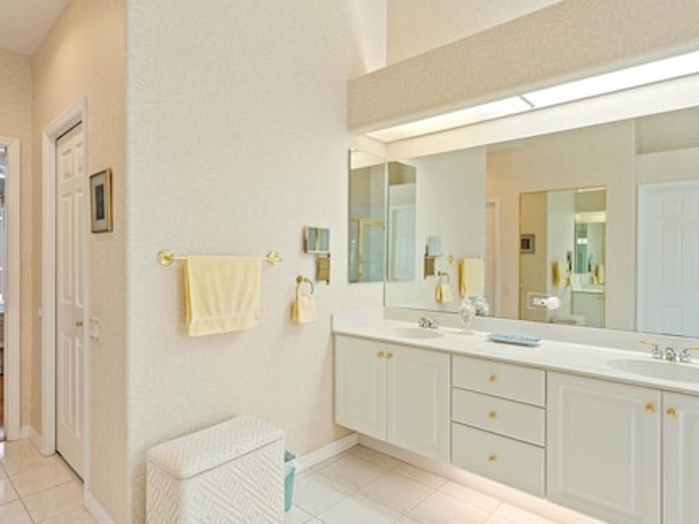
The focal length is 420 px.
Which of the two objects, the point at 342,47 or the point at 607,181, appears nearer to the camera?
the point at 607,181

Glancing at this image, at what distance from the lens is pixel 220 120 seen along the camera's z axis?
87.4 inches

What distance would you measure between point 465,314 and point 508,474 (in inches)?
38.7

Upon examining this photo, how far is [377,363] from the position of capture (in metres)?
2.67

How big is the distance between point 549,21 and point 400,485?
266cm

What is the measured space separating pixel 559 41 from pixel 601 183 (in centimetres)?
79

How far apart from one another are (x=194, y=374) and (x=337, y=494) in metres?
1.11

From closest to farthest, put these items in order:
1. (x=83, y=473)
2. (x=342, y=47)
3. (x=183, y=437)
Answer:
(x=183, y=437) → (x=83, y=473) → (x=342, y=47)

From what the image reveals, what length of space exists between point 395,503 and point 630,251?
1.87 metres

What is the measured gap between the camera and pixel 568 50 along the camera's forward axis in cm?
206

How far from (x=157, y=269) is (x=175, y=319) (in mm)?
259

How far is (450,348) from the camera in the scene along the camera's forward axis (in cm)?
234

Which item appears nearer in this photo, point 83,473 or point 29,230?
point 83,473

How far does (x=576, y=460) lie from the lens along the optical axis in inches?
75.5

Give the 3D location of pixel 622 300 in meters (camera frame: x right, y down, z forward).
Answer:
(1.44, 0.20, 2.28)

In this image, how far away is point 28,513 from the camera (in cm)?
219

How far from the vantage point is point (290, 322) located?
103 inches

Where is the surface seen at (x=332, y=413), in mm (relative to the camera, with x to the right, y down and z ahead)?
(-120, 1037, 2904)

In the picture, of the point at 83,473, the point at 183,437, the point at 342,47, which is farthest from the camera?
the point at 342,47

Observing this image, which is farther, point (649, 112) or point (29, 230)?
point (29, 230)

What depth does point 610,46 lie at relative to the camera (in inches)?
76.8

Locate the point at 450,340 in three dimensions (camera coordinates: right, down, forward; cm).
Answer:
(60, 47, 253)

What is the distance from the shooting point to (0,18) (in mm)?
2581
